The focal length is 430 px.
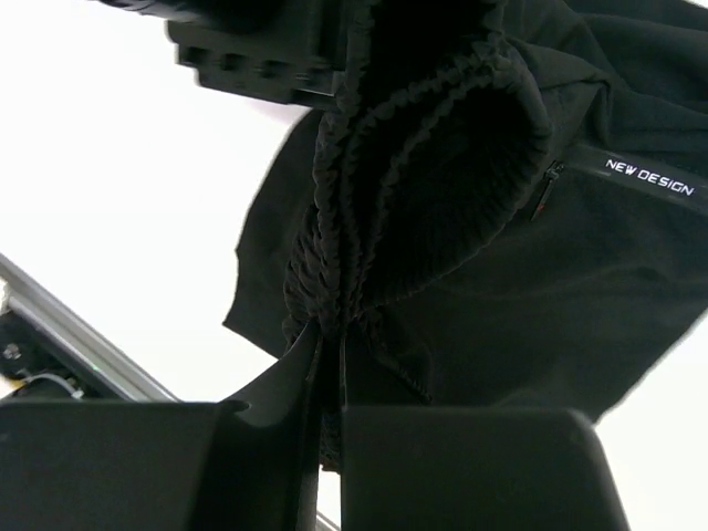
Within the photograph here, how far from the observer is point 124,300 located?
37.3 cm

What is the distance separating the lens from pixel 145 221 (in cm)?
33.5

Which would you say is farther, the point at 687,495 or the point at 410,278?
the point at 687,495

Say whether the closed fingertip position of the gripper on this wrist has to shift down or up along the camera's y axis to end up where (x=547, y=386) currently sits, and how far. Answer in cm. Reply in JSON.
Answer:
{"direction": "down", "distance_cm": 5.3}

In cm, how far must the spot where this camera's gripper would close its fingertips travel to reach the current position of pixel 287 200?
15.7

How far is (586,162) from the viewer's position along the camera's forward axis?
0.731ft

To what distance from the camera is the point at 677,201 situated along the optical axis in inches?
8.46

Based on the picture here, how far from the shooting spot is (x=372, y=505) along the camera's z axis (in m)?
0.029

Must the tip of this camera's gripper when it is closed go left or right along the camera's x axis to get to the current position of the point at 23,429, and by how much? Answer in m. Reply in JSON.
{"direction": "left", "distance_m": 0.018}

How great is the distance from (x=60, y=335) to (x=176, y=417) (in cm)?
45.8

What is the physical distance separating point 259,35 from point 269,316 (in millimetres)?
202

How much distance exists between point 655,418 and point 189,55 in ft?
1.036

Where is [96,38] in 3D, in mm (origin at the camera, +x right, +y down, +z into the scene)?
(-177, -161, 294)

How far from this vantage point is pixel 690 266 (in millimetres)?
223

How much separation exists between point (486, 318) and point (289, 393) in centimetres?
20.3

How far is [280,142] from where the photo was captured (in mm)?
277

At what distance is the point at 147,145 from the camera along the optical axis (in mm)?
311

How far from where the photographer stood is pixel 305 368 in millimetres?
94

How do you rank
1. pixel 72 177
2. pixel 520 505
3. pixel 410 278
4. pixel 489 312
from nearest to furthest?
pixel 520 505 < pixel 410 278 < pixel 489 312 < pixel 72 177

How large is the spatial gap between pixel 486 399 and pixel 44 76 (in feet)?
1.278

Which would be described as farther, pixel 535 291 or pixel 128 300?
pixel 128 300

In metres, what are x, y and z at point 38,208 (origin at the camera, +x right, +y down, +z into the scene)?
(-0.272, -0.055, 0.369)

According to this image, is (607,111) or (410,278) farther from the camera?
(607,111)

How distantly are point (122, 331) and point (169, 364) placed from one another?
0.053 meters

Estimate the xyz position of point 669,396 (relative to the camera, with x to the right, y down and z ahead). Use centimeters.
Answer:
(18.5, 7.3, 25.1)

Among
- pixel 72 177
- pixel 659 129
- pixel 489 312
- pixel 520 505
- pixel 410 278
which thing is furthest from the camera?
pixel 72 177

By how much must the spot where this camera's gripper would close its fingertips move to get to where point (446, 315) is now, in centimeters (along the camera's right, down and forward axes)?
(6.3, 1.0, 11.8)
